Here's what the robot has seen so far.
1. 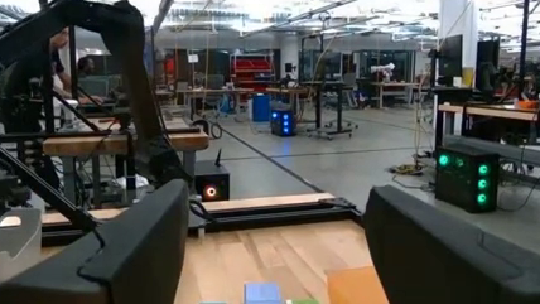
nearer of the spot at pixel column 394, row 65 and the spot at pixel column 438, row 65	spot at pixel column 438, row 65
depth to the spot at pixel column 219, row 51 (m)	5.8
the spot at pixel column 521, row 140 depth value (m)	3.5
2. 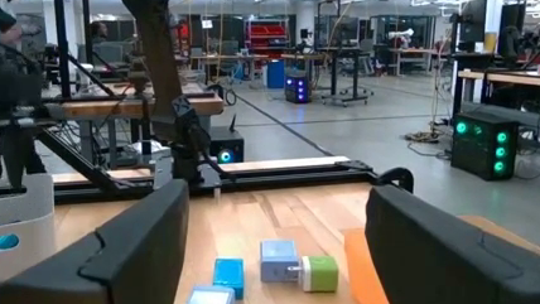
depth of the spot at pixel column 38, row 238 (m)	0.5
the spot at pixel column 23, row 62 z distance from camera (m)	0.5
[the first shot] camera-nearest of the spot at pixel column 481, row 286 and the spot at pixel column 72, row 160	spot at pixel column 481, row 286
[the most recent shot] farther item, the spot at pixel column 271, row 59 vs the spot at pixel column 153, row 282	spot at pixel column 271, row 59
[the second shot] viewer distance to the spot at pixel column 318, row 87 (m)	6.6
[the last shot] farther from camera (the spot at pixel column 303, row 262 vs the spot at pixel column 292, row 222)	spot at pixel column 292, row 222
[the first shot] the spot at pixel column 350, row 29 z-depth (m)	6.0
